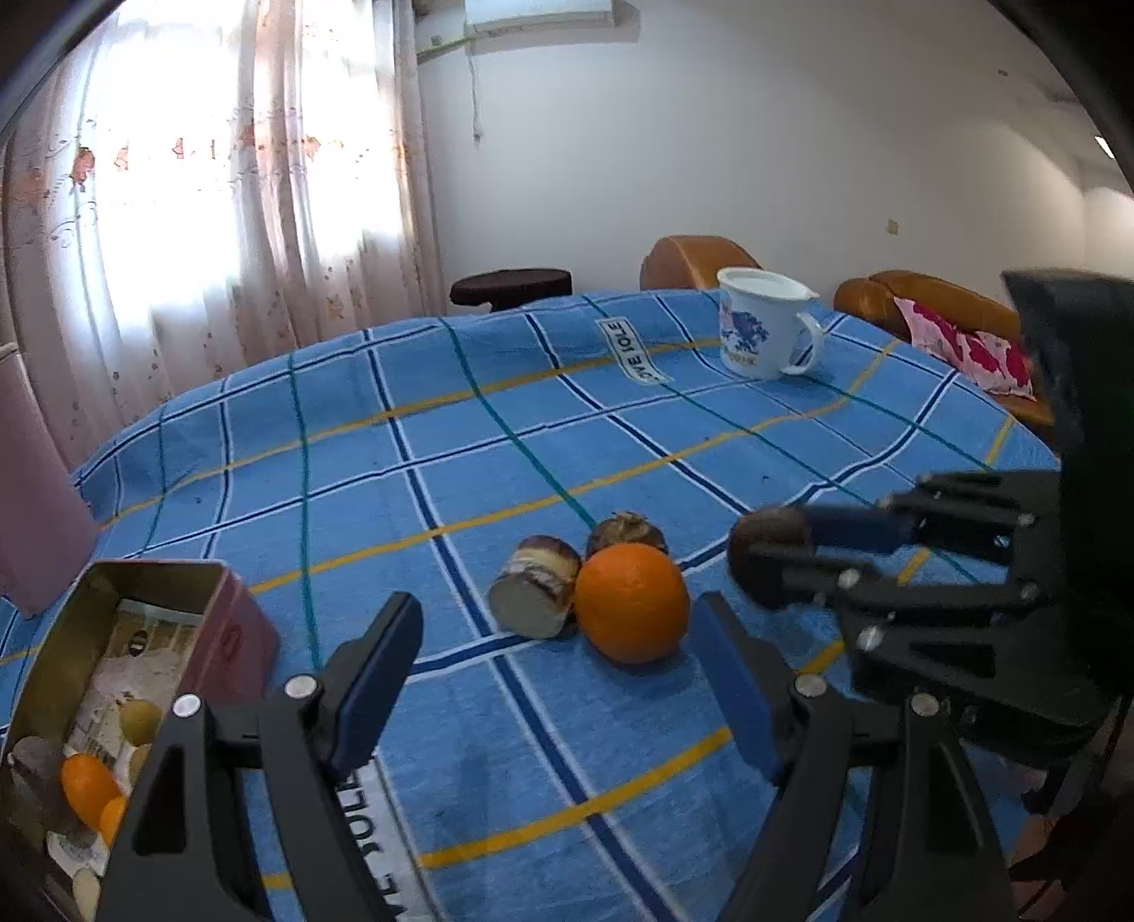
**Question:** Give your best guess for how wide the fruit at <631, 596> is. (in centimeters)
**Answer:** It's about 4 centimeters across.

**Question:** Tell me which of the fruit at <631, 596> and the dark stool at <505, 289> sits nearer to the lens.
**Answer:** Should be the fruit.

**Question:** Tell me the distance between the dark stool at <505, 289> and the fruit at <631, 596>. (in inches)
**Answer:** I'd say 77 inches.

